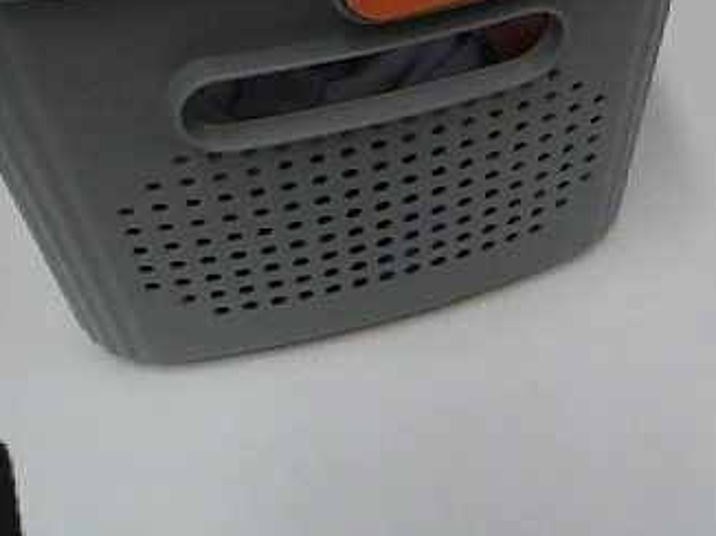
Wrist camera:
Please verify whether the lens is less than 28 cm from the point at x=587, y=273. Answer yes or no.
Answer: No
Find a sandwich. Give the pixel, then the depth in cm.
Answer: I can't see the sandwich here.
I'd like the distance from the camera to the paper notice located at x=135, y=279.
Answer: No paper notice in view, so I can't say.
